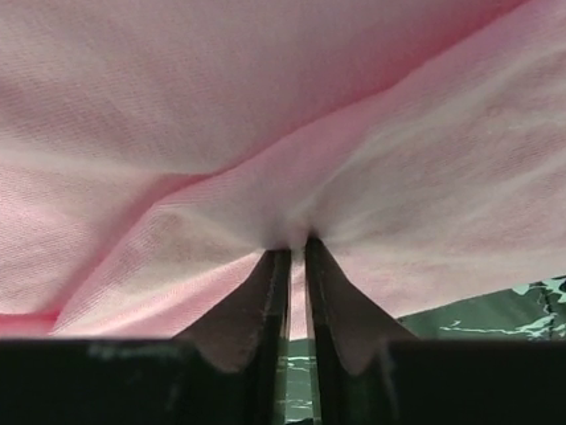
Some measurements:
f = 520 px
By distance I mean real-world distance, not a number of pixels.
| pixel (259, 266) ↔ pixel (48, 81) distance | 6 cm |
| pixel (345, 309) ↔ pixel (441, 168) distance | 3 cm |
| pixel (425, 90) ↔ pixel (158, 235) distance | 7 cm |
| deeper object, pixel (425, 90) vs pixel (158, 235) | Pixel (158, 235) |
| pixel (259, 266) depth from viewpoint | 12 cm |
